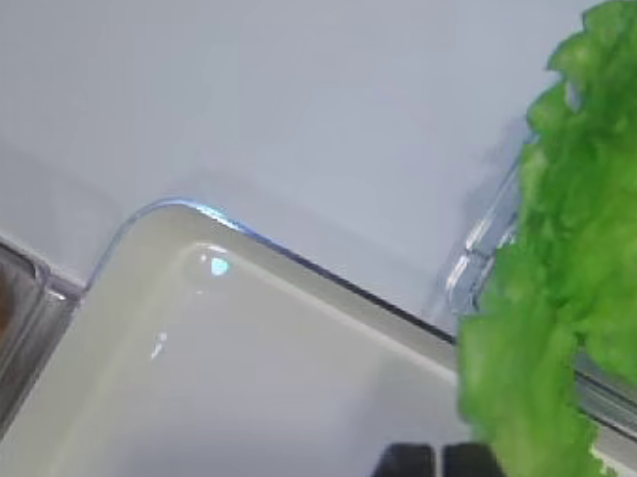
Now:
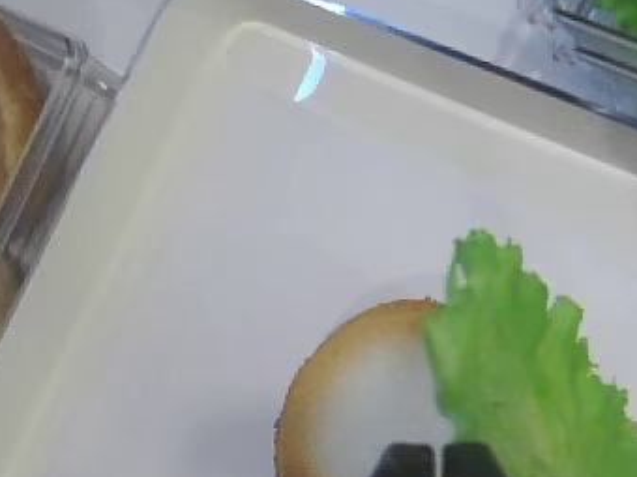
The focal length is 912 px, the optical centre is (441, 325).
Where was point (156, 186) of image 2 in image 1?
[106, 385]
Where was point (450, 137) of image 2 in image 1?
[384, 367]
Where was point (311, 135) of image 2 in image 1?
[257, 352]
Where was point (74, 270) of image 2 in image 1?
[22, 465]
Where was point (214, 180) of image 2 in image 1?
[163, 385]
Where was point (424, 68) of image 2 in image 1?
[363, 306]
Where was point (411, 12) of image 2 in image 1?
[353, 247]
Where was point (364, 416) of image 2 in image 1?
out of view
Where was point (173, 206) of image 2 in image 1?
[122, 406]
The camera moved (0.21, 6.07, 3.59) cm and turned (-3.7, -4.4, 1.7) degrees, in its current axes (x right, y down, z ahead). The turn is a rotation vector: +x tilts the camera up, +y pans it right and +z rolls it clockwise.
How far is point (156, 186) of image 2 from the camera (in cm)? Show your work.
In image 1: (106, 385)
Lens distortion: small
Without the rotation = (106, 385) rotated by (3.7, 4.4, -1.7) degrees = (185, 334)
Disparity in y = 334 - 186 = 148 px
Pixels from centre = 334 - 325 = 9 px
Depth = (focal length · move down - pixels from centre · move ahead) / disparity = (912 · 6.07 - 9 · 3.59) / 148 = (5535.84 - 32.31) / 148 = 5503.53 / 148 = 37.2 cm
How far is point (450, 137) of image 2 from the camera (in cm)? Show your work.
In image 1: (384, 367)
Lens distortion: small
Without the rotation = (384, 367) rotated by (3.7, 4.4, -1.7) degrees = (455, 309)
Disparity in y = 309 - 137 = 172 px
Pixels from centre = 309 - 325 = -16 px
Depth = (focal length · move down - pixels from centre · move ahead) / disparity = (912 · 6.07 - (-16) · 3.59) / 172 = (5535.84 - (-57.44)) / 172 = 5593.28 / 172 = 32.5 cm
